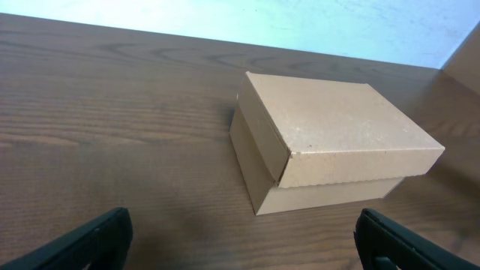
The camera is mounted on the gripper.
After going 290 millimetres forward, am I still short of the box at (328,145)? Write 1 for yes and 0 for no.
0

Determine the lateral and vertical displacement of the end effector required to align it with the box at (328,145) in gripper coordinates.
Right 77 millimetres and down 31 millimetres.

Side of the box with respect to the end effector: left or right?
Right.

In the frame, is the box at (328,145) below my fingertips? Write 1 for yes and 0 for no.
0.

